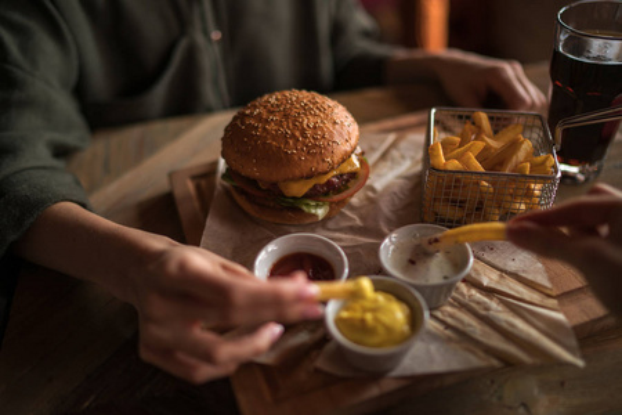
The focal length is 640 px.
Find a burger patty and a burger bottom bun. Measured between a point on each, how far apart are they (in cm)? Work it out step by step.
Burger patty: at (310, 192), depth ≈ 51.2 cm
Burger bottom bun: at (282, 210), depth ≈ 51.4 cm
Offset in the image plane ≈ 2.7 cm
Depth offset = 51.4 - 51.2 = 0.2 cm
Distance = √(offset in the image plane² + depth offset²) = √(2.7² + 0.2²) = 2.7 cm
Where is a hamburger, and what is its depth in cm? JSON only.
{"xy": [293, 158], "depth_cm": 49.3}
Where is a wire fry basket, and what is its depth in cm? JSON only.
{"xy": [485, 186], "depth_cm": 46.3}
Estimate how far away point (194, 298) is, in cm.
36.6
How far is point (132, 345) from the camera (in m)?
0.433
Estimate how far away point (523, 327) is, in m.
0.414
